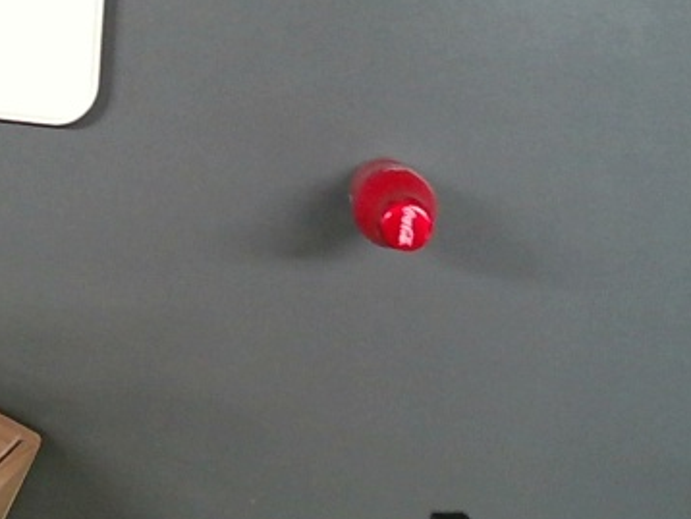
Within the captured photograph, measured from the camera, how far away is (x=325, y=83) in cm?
57.4

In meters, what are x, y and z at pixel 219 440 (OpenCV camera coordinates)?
(-0.109, 0.156, 0.628)

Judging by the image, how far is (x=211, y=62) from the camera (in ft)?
1.859

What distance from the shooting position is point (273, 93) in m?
0.574

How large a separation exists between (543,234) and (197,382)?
30.3 cm

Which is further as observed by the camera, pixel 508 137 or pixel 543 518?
pixel 543 518

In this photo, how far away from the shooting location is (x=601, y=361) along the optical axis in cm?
62.6

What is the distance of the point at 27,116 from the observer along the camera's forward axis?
56.6cm

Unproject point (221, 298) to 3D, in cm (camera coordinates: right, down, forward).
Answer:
(-10.3, 3.2, 60.4)

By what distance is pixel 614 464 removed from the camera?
0.644 meters

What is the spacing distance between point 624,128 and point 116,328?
0.429 m

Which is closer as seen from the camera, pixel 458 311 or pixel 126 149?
pixel 126 149

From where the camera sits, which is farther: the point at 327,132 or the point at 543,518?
the point at 543,518

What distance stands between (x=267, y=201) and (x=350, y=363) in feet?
0.493

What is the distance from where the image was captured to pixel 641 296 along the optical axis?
617mm

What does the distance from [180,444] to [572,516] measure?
1.108 ft

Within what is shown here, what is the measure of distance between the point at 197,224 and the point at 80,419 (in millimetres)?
202

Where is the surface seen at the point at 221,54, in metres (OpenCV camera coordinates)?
(-0.096, -0.157, 0.566)

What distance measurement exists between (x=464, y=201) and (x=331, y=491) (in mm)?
269

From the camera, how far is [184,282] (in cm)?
60.0

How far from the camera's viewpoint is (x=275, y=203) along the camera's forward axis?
0.590m
